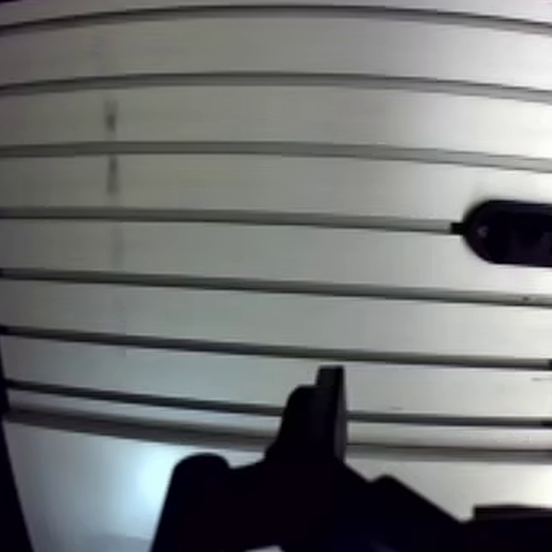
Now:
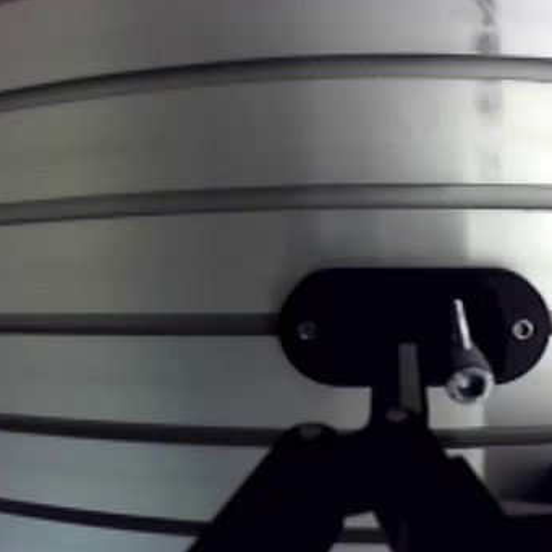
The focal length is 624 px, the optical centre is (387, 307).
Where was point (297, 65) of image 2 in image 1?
[484, 87]
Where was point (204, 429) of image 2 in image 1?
[404, 291]
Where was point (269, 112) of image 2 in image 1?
[469, 111]
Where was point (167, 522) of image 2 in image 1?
[366, 355]
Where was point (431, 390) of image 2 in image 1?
[541, 273]
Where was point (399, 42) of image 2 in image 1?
[540, 83]
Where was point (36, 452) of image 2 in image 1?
[279, 306]
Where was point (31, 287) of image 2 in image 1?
[302, 195]
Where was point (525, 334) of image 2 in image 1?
out of view
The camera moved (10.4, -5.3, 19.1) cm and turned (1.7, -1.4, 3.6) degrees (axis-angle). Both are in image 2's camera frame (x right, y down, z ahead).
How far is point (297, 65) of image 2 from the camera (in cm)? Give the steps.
Match in image 1: (484, 87)
Lens distortion: too large to triangulate
Depth by eye: about 22.5 cm
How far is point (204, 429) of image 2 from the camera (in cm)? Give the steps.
Match in image 1: (404, 291)
Lens distortion: too large to triangulate
Depth by eye: about 26.1 cm
